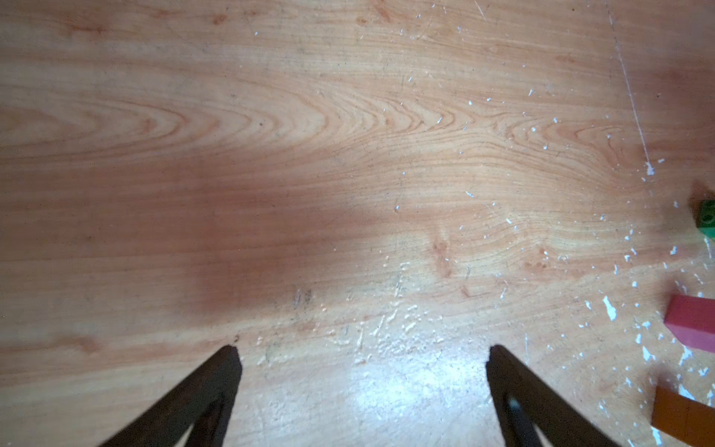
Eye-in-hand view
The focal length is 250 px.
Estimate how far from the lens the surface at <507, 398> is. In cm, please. 8.2 centimeters
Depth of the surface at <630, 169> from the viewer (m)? 0.236 meters
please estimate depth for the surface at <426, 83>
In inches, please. 7.6 inches
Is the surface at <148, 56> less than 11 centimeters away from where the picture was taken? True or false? false
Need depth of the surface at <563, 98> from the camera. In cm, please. 22.6 centimeters
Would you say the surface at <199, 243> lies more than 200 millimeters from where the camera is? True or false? false
